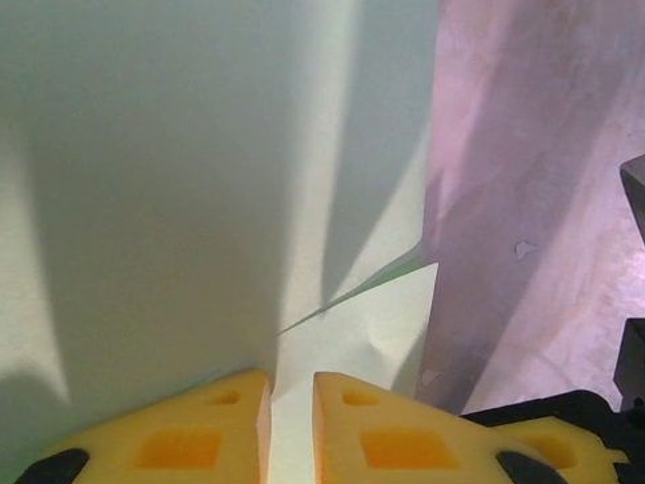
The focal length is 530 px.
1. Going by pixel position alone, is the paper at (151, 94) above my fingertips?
Yes.
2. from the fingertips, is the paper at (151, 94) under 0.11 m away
Yes.
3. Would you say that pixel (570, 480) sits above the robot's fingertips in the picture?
No.
